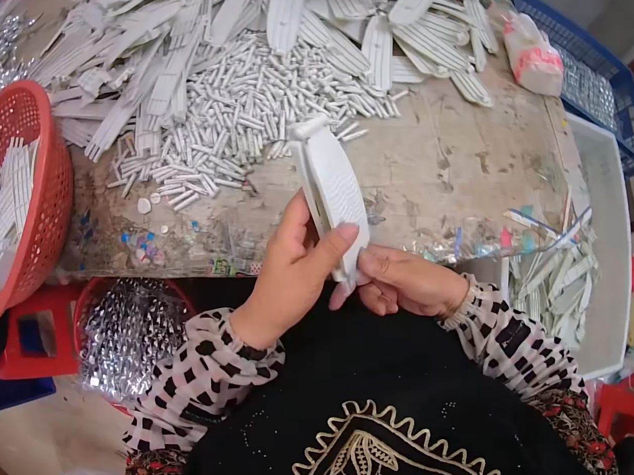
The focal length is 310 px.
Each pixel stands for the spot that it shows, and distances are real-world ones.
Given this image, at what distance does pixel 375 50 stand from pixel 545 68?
0.304 metres

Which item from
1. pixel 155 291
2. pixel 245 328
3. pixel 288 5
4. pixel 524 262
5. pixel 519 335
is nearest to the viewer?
pixel 245 328

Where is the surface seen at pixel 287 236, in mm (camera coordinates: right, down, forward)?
(-24, 0, 252)

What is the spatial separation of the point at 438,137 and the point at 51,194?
1.800ft

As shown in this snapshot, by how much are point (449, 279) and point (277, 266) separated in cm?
17.4

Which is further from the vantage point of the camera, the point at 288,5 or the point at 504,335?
the point at 288,5

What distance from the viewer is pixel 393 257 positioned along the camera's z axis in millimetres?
322

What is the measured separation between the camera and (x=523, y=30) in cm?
38.8

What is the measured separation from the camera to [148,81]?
1.192 feet

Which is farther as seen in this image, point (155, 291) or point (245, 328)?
point (155, 291)

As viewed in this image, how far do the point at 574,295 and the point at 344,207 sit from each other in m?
1.034

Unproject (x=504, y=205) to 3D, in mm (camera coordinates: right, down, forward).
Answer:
(277, -44, 401)

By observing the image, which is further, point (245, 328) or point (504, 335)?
point (504, 335)

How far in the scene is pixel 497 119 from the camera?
0.422m

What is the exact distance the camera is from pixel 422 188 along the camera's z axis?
15.63 inches

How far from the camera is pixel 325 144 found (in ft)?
0.779

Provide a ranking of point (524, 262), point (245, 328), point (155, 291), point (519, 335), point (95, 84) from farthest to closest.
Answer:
point (155, 291), point (524, 262), point (95, 84), point (519, 335), point (245, 328)

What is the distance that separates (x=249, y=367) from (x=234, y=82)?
1.166ft

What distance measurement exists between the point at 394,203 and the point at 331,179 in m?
0.174

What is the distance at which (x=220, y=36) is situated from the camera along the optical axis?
0.378m

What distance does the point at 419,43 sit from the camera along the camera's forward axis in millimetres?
399

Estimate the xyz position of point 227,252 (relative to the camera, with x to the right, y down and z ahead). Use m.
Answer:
(-0.113, 0.020, 0.384)

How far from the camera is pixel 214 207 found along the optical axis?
394 mm
